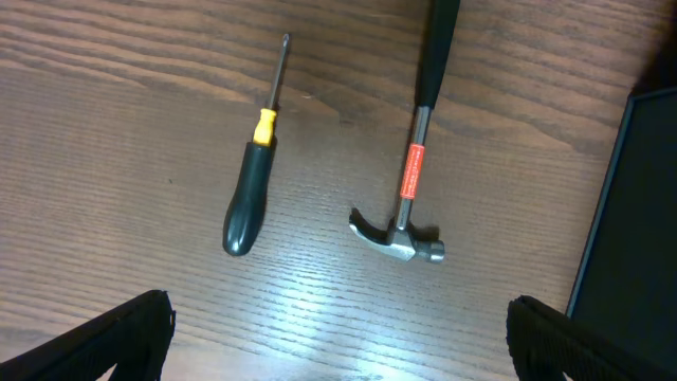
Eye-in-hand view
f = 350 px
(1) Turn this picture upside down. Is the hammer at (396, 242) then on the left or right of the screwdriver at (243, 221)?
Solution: left
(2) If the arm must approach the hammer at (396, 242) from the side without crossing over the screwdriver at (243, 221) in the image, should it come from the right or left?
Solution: right
